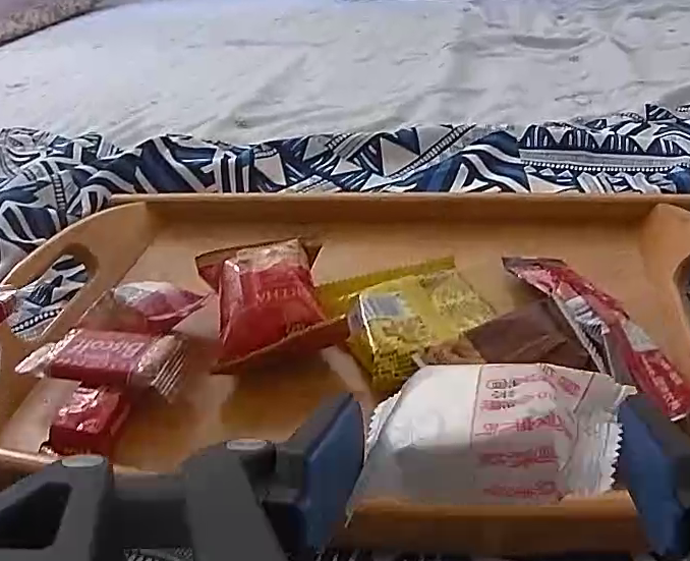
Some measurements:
Along the camera's viewing axis, the point at <121, 35> is one hundred twenty-two centimetres out.
Of the point at <402, 146> and the point at <448, 474>, the more distant from the viewpoint is the point at <402, 146>.
The depth at the point at <88, 15> is one hundred fifty-four centimetres.
Measured in 3D, the distance from the point at <62, 508> to the point at <586, 341> is twenty-six centimetres.
